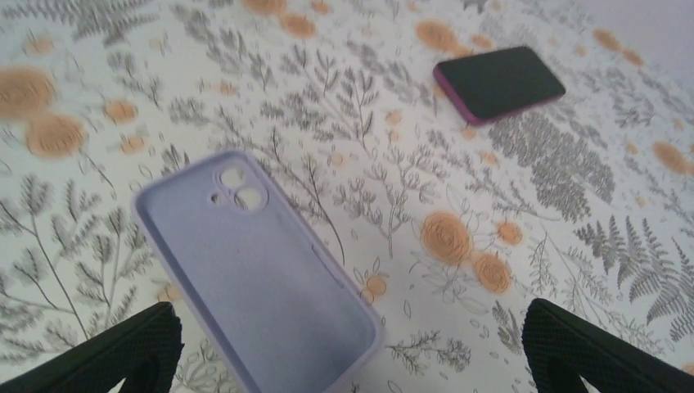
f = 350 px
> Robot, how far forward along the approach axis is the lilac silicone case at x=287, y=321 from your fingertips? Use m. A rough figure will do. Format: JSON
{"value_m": 0.08}
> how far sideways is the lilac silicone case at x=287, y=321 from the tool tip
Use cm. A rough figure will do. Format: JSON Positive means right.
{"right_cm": -4}
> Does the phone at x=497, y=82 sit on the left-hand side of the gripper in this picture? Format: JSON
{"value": false}
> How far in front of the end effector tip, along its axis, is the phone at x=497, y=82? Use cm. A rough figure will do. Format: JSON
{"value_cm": 28}
